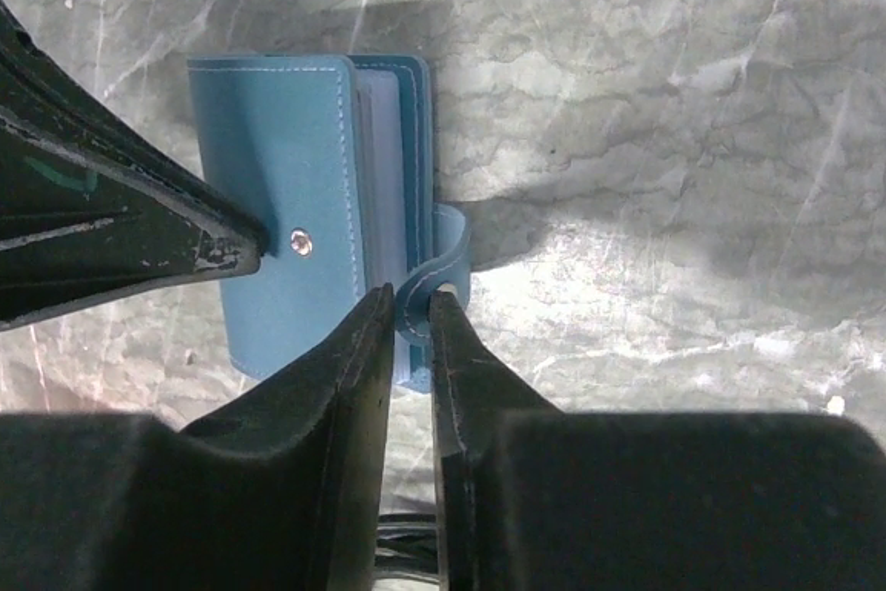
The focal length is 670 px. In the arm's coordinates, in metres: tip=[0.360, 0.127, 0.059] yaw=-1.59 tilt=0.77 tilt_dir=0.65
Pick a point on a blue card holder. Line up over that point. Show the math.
Blue card holder: at (289, 141)
Spot straight below the gripper: (471, 262)
Error right in the picture ≈ -0.051 m
Error up in the picture ≈ 0.029 m
Picture right, in the arm's axes = (cos(yaw), sin(yaw)) = (cos(-1.59), sin(-1.59)) = (-0.019, -1.000)
Picture up, in the arm's axes = (-sin(yaw), cos(yaw)) = (1.000, -0.019)
Move = error right × picture right + error up × picture up = -0.051 × (-0.019, -1.000) + 0.029 × (1.000, -0.019) = (0.030, 0.050) m
Goal = tip + move = (0.360, 0.127) + (0.030, 0.050) = (0.390, 0.177) m
Distance to move = √(0.030² + 0.050²) = 0.058 m
Lined up before moving (within 0.02 m)? 0.058 ≥ 0.02, so no
